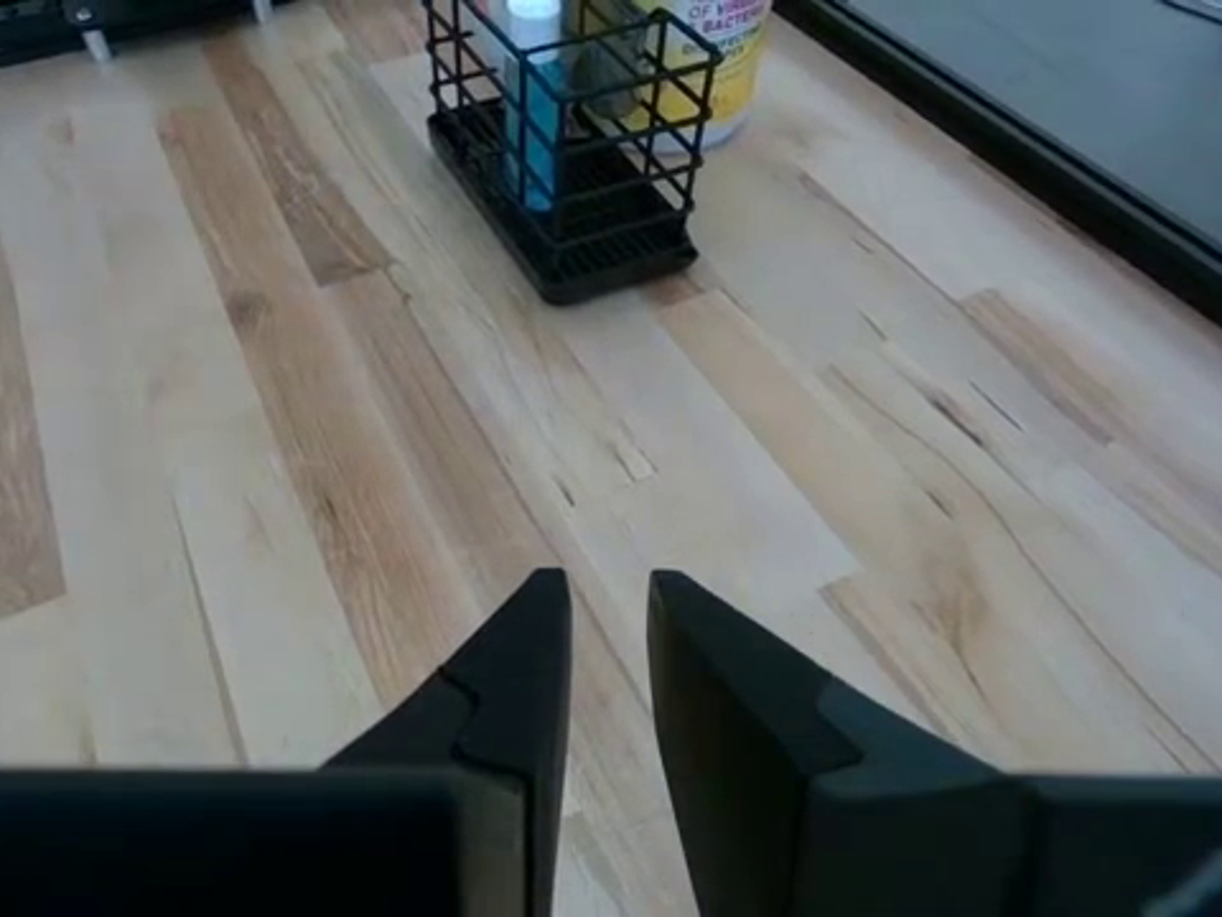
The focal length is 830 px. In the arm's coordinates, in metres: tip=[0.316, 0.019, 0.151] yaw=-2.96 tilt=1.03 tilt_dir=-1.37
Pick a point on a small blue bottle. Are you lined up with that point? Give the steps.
Small blue bottle: pixel (538, 36)
Where the gripper would land if lowered straight down: (575, 878)
Gap right in the picture: about -0.008 m
Gap up in the picture: about 0.290 m
Picture right, in the arm's axes = (cos(yaw), sin(yaw)) = (cos(-2.96), sin(-2.96)) = (-0.984, -0.181)
Picture up, in the arm's axes = (-sin(yaw), cos(yaw)) = (0.181, -0.984)
Move = gap right * picture right + gap up * picture up = -0.008 * (-0.984, -0.181) + 0.290 * (0.181, -0.984) = (0.060, -0.284) m
Target = tip + move = (0.316, 0.019) + (0.060, -0.284) = (0.376, -0.265) m
Distance to move = sqrt(0.060^2 + (-0.284)^2) = 0.290 m
Lined up (within 0.02 m)? 0.290 >= 0.02, so no
